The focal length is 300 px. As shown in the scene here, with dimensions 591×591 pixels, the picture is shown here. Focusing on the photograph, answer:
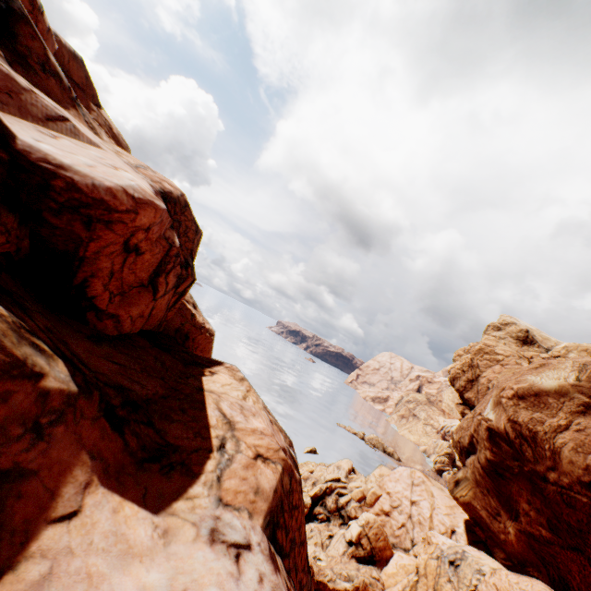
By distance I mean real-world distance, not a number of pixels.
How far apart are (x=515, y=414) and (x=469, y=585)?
1253cm

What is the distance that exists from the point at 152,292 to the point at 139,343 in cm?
254

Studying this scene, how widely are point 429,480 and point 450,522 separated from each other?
468 centimetres

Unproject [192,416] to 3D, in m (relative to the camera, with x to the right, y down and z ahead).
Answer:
(-3.63, 4.29, 10.43)

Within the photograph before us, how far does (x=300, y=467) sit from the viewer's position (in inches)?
1634

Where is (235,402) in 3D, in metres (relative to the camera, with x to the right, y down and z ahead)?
(-2.49, 4.46, 12.37)

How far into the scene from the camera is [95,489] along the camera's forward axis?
658 cm

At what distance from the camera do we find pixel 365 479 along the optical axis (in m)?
36.6

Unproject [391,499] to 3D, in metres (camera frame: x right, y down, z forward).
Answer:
(10.63, 22.44, 32.56)

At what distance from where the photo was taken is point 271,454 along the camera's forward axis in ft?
35.3

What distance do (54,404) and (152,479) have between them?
3148 millimetres

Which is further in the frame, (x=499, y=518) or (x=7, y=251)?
(x=499, y=518)

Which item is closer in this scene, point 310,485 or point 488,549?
point 488,549

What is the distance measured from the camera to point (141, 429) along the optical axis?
28.2 feet

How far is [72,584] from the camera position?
505 centimetres

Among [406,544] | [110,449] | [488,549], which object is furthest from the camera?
[406,544]

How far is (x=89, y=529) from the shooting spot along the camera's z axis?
588cm

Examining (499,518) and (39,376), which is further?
(499,518)

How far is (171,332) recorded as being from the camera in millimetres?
20875

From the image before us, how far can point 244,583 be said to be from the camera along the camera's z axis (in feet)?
22.6

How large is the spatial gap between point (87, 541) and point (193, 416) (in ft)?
15.9

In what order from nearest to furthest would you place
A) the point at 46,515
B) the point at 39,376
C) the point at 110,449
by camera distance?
the point at 46,515 → the point at 39,376 → the point at 110,449

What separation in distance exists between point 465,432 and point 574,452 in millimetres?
10938
